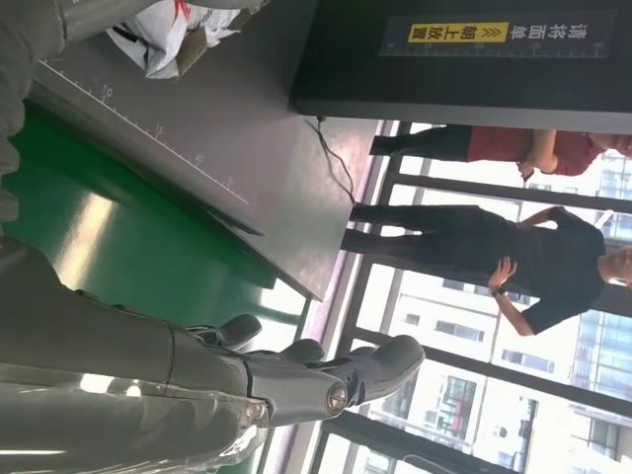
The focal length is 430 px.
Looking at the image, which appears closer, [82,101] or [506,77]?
[82,101]

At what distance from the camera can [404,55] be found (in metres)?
0.440

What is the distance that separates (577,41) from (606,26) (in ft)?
0.078

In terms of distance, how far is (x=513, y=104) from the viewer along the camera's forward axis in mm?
385

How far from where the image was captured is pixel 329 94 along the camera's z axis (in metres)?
0.461

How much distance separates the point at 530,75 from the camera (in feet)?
1.263

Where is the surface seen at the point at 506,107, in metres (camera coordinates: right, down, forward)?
(0.172, -0.118, 0.387)

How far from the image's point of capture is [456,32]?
16.71 inches

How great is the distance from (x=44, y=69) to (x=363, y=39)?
1.076 ft

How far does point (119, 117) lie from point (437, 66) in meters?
0.301

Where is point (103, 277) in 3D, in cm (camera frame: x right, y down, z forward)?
(-20.7, 4.0, 40.7)

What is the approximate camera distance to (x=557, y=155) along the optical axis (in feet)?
5.953

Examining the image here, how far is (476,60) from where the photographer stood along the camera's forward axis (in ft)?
1.343

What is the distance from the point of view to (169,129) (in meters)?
0.329

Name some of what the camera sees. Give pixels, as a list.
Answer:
- package (178, 24)

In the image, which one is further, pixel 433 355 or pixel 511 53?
pixel 433 355

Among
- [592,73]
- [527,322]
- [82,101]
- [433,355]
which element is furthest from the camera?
[433,355]

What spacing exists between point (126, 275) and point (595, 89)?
0.465m
